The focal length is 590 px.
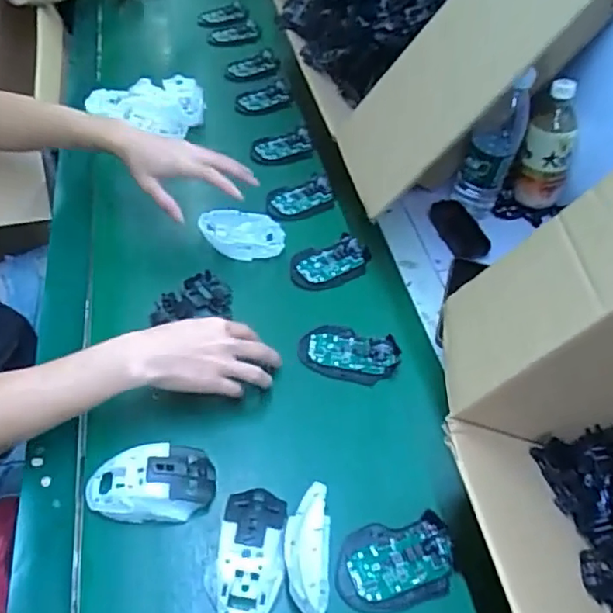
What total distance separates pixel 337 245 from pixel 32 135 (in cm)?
43.3

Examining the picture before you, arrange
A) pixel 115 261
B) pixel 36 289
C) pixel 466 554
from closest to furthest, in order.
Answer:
pixel 466 554 → pixel 115 261 → pixel 36 289

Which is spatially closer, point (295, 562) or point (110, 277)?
point (295, 562)

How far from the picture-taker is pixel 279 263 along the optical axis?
78.7cm

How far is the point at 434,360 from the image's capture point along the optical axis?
0.676 metres

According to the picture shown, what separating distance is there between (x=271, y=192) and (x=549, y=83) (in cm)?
41.4

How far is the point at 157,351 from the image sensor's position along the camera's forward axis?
567mm

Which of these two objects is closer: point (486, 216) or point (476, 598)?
point (476, 598)

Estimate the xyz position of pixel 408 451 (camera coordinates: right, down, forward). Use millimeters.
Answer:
(106, 150, 610)

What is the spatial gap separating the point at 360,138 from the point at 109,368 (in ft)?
1.465

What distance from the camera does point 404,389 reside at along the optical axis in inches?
25.94

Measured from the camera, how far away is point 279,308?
2.379 feet

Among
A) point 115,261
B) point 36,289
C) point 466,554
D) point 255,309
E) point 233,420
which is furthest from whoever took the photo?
point 36,289

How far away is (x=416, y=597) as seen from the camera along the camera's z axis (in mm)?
518

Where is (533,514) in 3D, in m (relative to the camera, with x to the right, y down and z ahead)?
(0.201, 0.183, 0.520)

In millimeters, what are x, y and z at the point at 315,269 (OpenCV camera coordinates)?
(12, -48, 774)

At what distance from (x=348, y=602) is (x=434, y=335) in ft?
1.098

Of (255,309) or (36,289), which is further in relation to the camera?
(36,289)

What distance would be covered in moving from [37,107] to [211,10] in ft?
2.242

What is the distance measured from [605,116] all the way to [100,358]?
0.740m

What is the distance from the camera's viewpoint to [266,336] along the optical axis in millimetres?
689

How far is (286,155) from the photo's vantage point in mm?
956

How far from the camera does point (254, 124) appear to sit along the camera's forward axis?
1.041 m
